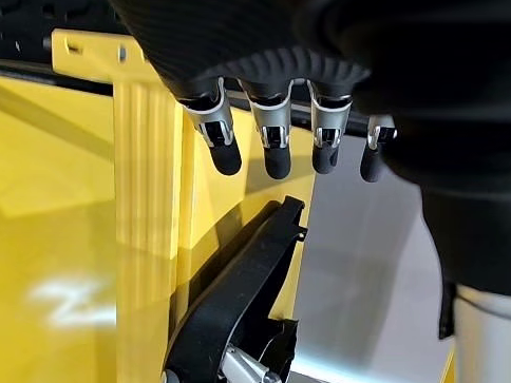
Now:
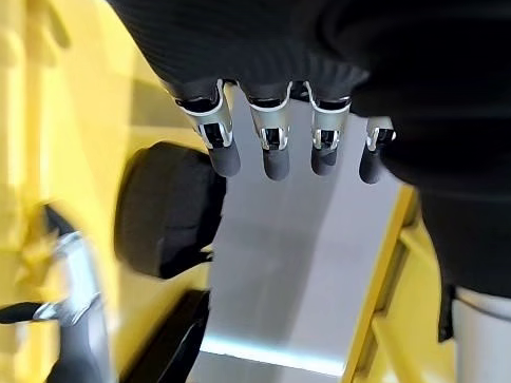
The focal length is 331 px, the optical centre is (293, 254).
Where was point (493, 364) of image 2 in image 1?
on the gripper
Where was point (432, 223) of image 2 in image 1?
on the gripper
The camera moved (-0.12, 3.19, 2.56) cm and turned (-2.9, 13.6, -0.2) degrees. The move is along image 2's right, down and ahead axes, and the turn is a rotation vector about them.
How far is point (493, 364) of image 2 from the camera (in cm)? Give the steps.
Same point in image 1: it moves with the camera, so can't triangulate
Estimated depth ≈ 6.9 cm
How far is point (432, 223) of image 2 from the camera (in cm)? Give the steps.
Same point in image 1: it moves with the camera, so can't triangulate
Estimated depth ≈ 6.9 cm
